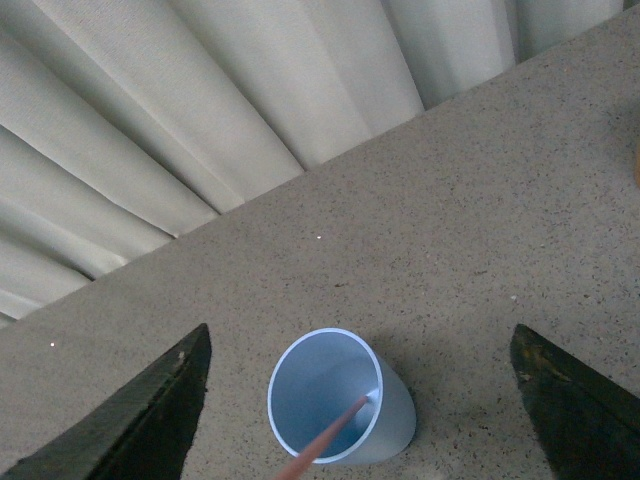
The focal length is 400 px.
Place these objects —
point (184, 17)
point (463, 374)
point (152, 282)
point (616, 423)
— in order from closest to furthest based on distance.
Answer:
point (616, 423) < point (463, 374) < point (184, 17) < point (152, 282)

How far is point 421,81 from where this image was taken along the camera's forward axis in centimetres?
48.8

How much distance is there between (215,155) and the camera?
0.474m

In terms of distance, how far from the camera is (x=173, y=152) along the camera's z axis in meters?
0.490

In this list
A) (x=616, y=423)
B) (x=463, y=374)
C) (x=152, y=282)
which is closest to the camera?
(x=616, y=423)

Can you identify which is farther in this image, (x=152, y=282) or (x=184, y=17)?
(x=152, y=282)

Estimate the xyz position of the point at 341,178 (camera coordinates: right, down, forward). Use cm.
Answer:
(2.5, -8.0, 47.9)

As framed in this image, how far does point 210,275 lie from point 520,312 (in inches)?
14.07

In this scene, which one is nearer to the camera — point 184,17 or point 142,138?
point 184,17

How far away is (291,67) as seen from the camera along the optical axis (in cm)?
42.0

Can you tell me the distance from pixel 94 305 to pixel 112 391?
0.568 feet

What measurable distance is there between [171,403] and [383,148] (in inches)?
16.92

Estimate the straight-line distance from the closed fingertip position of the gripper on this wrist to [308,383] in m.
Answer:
0.195

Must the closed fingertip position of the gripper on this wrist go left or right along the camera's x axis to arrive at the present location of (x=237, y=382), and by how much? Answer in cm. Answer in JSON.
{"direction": "left", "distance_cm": 9.1}

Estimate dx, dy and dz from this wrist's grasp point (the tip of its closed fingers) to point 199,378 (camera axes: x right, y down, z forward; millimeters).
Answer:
(-36, 8, -9)

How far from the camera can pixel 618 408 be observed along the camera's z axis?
0.069 m

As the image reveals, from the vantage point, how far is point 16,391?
590 millimetres

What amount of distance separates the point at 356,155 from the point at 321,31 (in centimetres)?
15.1

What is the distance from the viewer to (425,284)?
352 millimetres

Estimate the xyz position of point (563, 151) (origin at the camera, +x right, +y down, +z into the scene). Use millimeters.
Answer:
(217, -84, 353)

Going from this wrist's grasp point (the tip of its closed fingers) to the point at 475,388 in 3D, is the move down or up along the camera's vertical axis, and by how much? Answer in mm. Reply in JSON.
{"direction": "down", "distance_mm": 82}

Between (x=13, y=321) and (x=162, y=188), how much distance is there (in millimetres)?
454

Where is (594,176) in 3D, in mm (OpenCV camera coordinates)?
(228, -57, 327)

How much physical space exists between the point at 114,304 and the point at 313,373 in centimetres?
42.0

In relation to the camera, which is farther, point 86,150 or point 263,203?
point 263,203

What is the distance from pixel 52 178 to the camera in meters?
0.484

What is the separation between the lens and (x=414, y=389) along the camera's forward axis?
310mm
